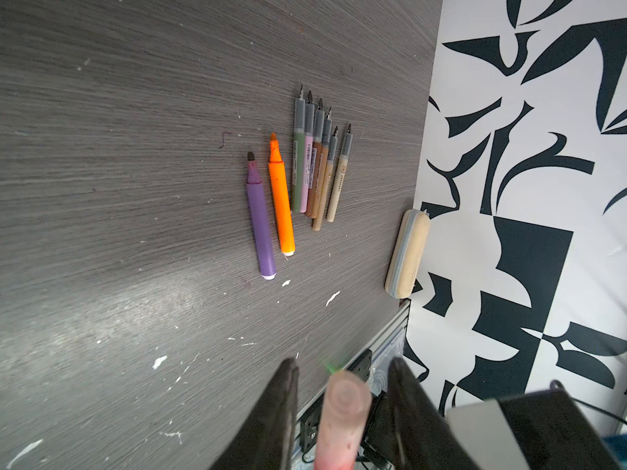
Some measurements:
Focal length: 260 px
In the comparison between the surface at 364,134 and the beige block at 407,253, the closer to the camera is the surface at 364,134.
The surface at 179,55 has a depth from the camera of 19.1 centimeters.
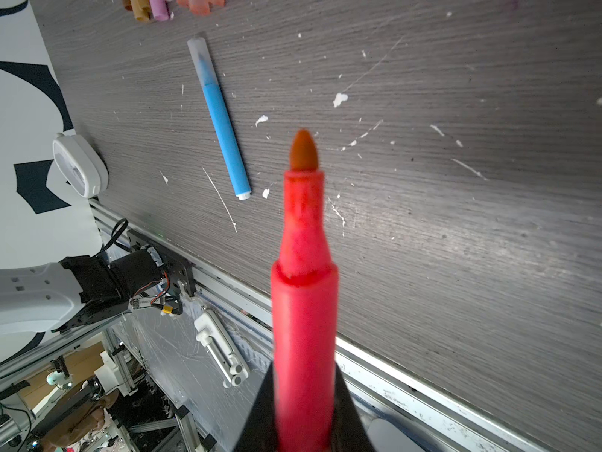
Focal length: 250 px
In the comparison between the surface at 498,377 and the surface at 88,352, the closer to the camera is the surface at 498,377.
The surface at 396,163 has a depth from the camera of 16.2 centimeters.
